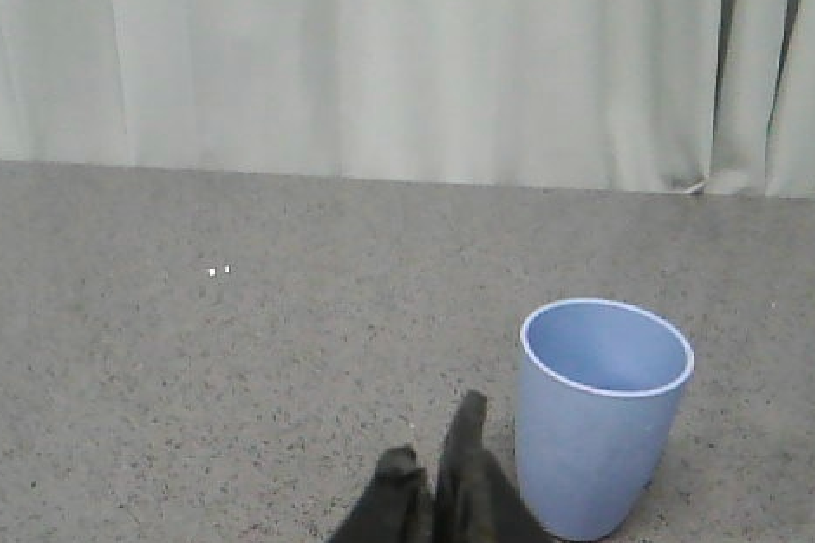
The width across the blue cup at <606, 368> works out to 0.069 meters.
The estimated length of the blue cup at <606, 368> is 0.118 meters.
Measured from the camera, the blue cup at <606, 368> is 0.442 meters away.
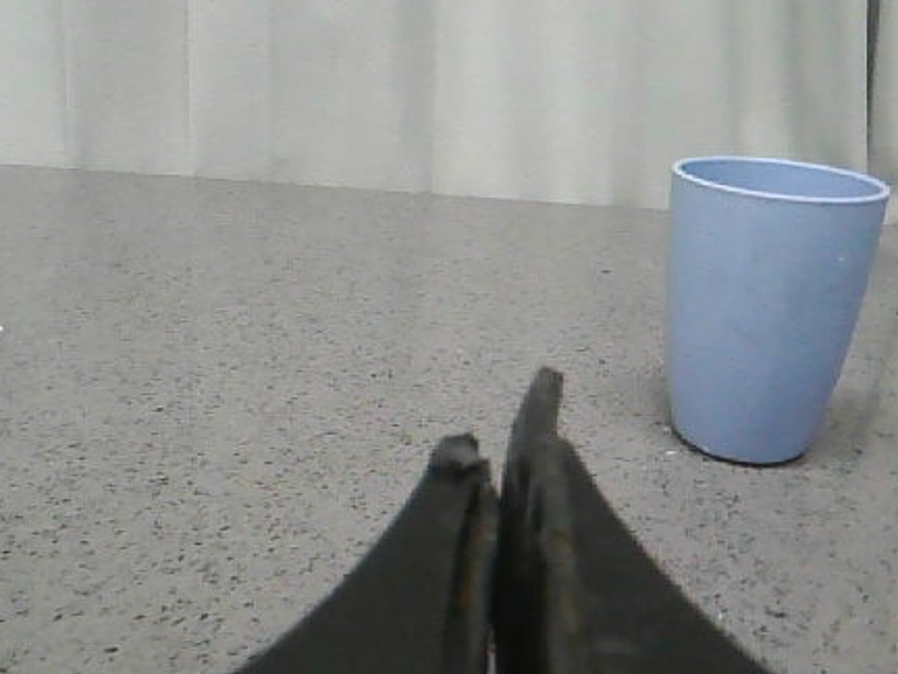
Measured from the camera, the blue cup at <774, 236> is 0.350 meters away.
